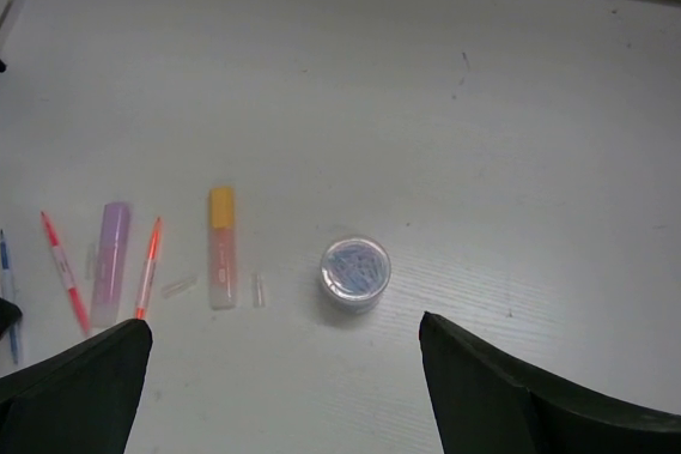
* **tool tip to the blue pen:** 41.9 cm.
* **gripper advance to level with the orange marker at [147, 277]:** 19.8 cm.
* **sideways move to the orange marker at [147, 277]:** Left by 13.8 cm.
